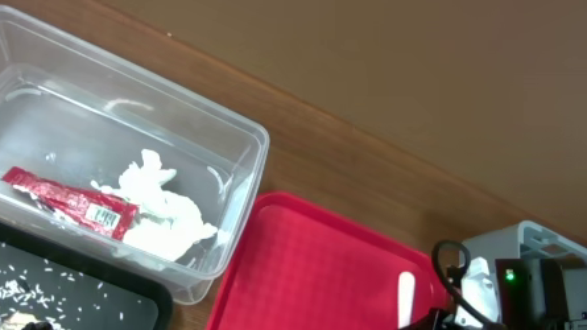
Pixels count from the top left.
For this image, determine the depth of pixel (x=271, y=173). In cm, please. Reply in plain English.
Pixel (x=271, y=173) is at a depth of 57.7 cm.
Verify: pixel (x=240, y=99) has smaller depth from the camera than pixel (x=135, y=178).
no
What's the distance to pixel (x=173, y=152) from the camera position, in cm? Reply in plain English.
The range from the camera to pixel (x=173, y=152) is 53.1 cm.
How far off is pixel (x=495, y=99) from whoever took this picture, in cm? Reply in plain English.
From the lens, pixel (x=495, y=99) is about 59.0 cm away.
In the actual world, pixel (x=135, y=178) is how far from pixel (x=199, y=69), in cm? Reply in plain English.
A straight line from pixel (x=135, y=178) to pixel (x=199, y=69) would be 21.5 cm long.
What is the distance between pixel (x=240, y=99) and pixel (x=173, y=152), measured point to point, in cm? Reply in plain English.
Between pixel (x=240, y=99) and pixel (x=173, y=152), the distance is 13.7 cm.
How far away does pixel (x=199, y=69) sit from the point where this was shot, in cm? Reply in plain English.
The scene depth at pixel (x=199, y=69) is 61.2 cm.
